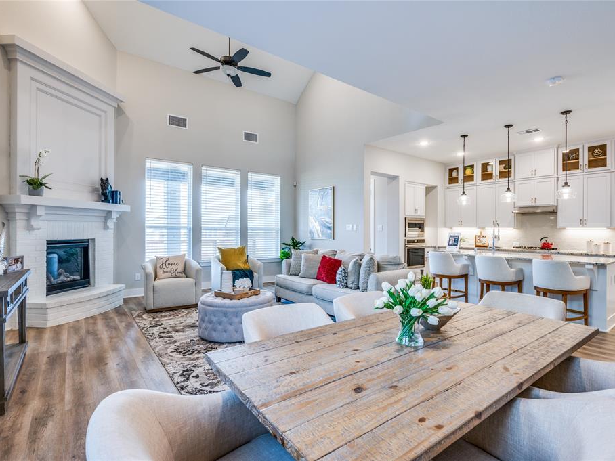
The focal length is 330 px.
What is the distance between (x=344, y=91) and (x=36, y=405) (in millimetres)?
6414

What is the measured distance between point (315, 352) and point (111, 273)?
17.3 feet

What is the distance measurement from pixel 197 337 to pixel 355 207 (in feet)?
11.9

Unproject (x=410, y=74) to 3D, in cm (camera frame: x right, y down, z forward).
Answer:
(106, -161, 331)

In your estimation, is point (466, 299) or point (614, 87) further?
point (466, 299)

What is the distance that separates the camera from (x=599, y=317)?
3666 mm

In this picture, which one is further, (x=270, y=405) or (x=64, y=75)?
(x=64, y=75)

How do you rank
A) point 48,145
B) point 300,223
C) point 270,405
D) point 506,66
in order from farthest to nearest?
point 300,223
point 48,145
point 506,66
point 270,405

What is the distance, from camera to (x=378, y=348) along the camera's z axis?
140 cm

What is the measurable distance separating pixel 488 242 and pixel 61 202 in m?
7.55

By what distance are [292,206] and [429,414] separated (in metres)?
7.23

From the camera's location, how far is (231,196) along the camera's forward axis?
23.4 feet

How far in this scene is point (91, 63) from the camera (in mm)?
5244

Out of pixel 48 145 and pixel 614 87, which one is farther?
pixel 48 145

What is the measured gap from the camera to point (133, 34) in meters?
5.71

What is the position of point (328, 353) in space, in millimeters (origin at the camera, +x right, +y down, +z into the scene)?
(90, 505, 1337)

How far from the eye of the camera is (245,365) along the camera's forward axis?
1.23 metres

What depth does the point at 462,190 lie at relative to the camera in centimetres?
681

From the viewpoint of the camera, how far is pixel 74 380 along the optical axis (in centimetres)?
275

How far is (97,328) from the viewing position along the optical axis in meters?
4.12

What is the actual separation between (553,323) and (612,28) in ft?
7.78

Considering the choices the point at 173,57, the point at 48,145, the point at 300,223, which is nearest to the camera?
the point at 48,145

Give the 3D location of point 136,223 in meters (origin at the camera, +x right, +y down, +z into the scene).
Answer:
(-3.07, -0.12, 6.06)
